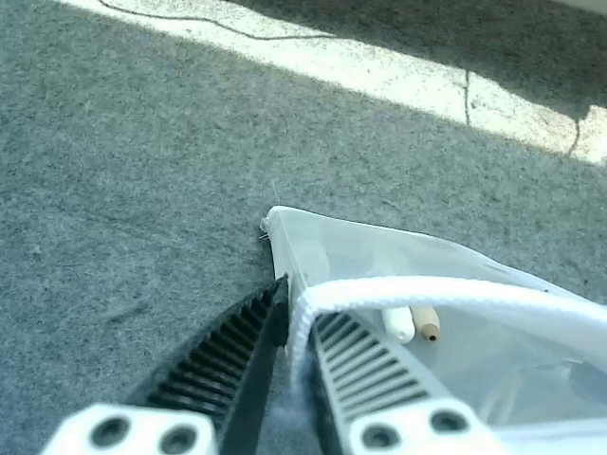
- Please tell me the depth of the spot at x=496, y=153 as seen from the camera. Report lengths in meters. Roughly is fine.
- about 0.35m
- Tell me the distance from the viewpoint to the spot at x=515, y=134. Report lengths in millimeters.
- about 352mm
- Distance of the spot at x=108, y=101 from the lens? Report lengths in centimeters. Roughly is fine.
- about 33cm
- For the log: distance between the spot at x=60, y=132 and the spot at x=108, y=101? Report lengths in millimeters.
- about 42mm
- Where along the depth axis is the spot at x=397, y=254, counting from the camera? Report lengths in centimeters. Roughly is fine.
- about 30cm
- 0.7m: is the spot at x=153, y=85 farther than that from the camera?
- no
